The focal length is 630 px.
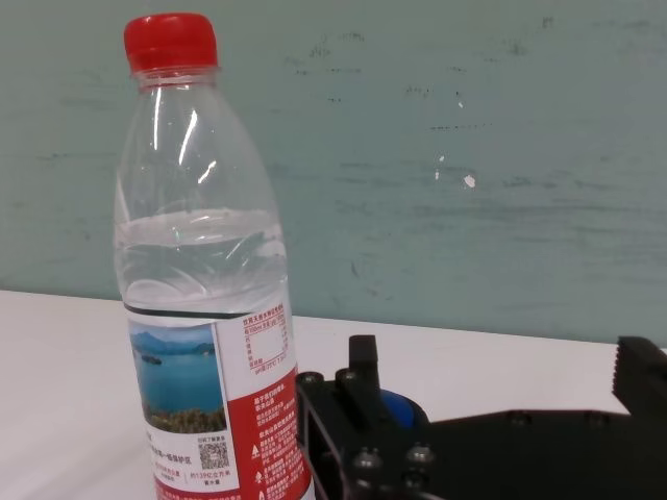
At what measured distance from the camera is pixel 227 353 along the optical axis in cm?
22.4

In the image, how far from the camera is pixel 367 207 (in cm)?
52.8

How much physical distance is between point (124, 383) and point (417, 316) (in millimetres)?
238

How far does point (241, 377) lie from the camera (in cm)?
22.8

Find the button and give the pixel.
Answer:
(400, 408)

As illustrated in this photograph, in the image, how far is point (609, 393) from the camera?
1.305 ft

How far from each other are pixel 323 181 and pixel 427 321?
14.8 cm

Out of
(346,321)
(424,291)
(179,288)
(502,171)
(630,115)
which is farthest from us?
(346,321)

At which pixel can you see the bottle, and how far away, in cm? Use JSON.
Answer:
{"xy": [203, 292], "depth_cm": 21.9}

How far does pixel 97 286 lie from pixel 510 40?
49.3cm

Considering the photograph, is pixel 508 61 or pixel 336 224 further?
pixel 336 224

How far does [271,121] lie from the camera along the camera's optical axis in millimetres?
545

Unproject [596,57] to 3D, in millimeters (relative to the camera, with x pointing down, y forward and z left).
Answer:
(-135, 426, -170)

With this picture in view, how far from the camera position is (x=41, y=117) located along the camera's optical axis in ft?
2.163

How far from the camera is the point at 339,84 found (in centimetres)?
51.0

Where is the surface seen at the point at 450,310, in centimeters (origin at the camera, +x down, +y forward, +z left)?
(4.3, 52.1, -8.9)

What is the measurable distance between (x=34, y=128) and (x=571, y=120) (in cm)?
53.3

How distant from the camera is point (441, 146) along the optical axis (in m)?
0.487

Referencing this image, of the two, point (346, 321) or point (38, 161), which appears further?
point (38, 161)
